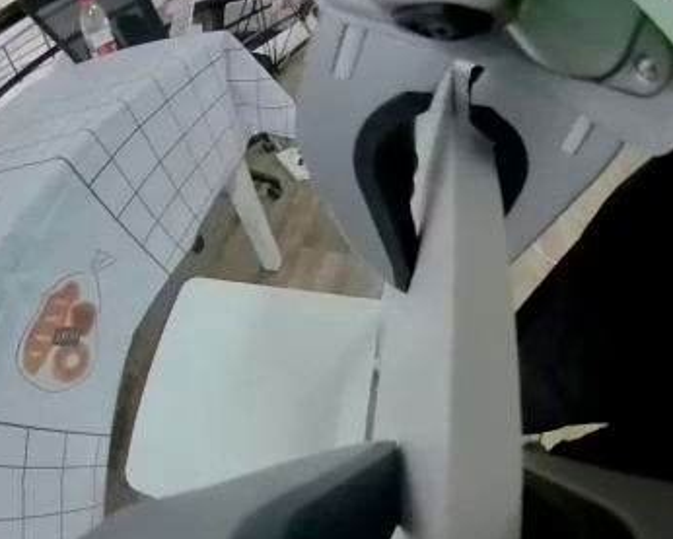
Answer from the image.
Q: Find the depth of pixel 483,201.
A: The depth of pixel 483,201 is 8.8 centimetres.
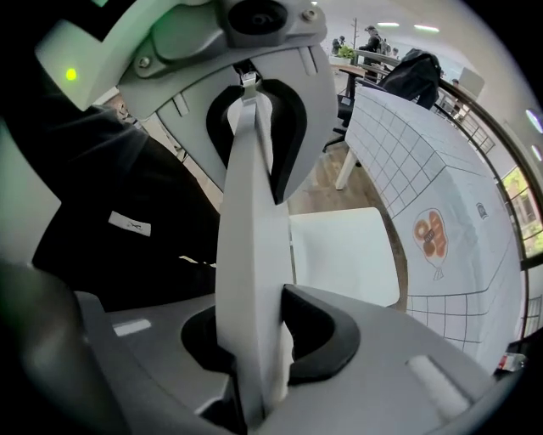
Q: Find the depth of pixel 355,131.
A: The depth of pixel 355,131 is 51.1 centimetres.
